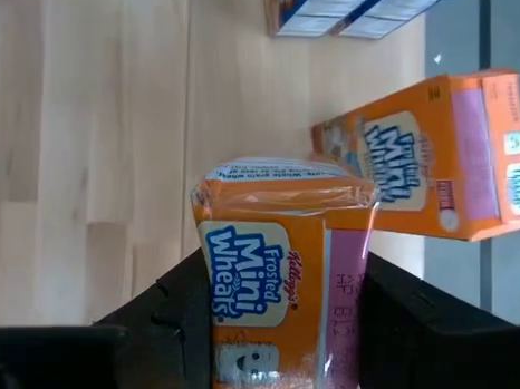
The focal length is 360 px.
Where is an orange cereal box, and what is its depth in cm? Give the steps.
Location: (282, 210)
Edges: (209, 273), (363, 273)
Size in the image = 363 - 209 = 154 px
Real size ~ 3.3 cm
Distance = focal length * real size / size in the image = 360 * 3.3 / 154 = 7.7 cm
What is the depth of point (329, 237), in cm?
7.5
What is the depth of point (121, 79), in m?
0.37
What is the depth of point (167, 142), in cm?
38.0
